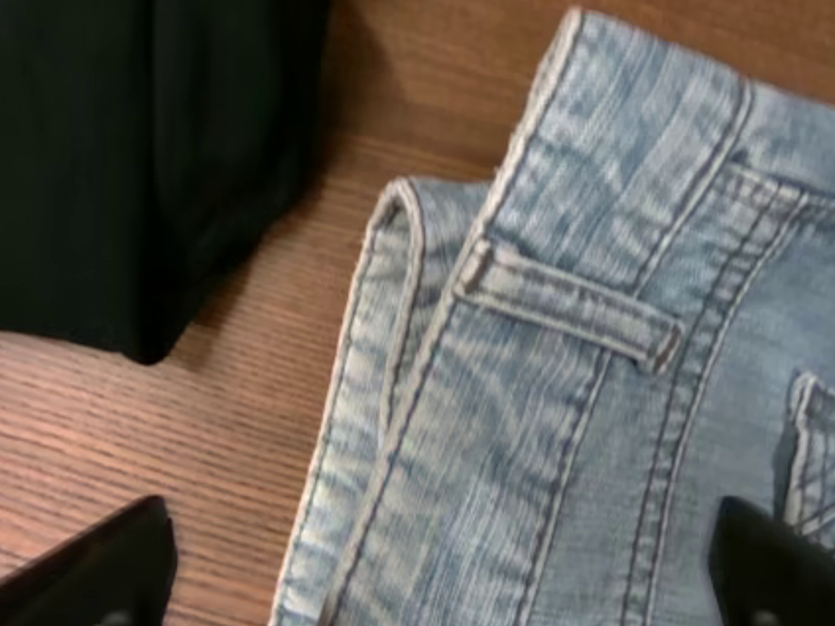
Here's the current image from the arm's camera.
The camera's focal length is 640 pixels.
pre-approach end effector alignment for the denim located at (737, 304): 6.7 centimeters to the right; 0.8 centimeters up
the black garment located at (67, 85) offset from fingertips: 7.5 centimeters to the left; 5.6 centimeters up; 6.2 centimeters forward
three-part gripper move to the waistband located at (646, 115): 4.1 centimeters to the right; 5.0 centimeters up; 6.1 centimeters forward
the denim located at (737, 304) approach depth from the jaw tips: 6.1 centimeters
